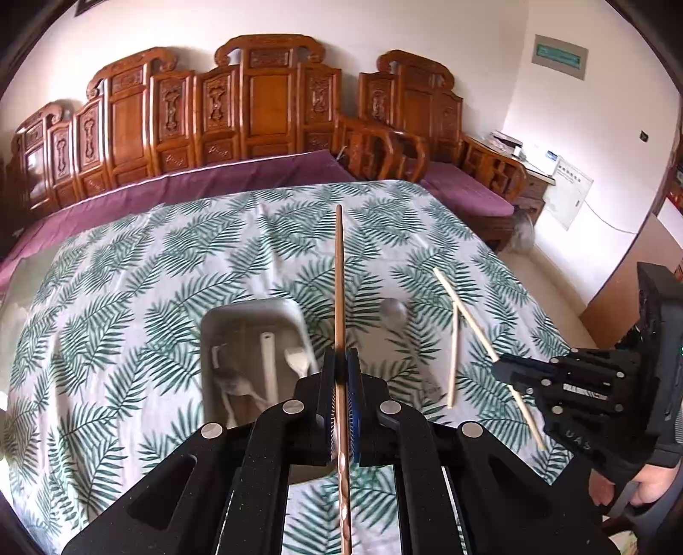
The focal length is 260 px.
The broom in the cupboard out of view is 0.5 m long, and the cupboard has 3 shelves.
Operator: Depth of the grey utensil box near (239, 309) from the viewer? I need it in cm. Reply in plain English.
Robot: The picture puts the grey utensil box near (239, 309) at a depth of 30.4 cm.
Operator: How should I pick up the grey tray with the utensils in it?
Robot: Keep it level, holding it by the rim.
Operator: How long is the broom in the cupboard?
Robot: 0.5 m
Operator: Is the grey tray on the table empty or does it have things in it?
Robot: The grey tray has several utensils in it.
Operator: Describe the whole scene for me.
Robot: A table covered with a leaf-patterned cloth has a grey tray of utensils on it, with a spoon and light wooden sticks lying nearby. A black gripper in front holds a thin brown stick, and another black gripper is held by a hand at the right. Behind the table is carved wooden seating with purple cushions against a white wall.
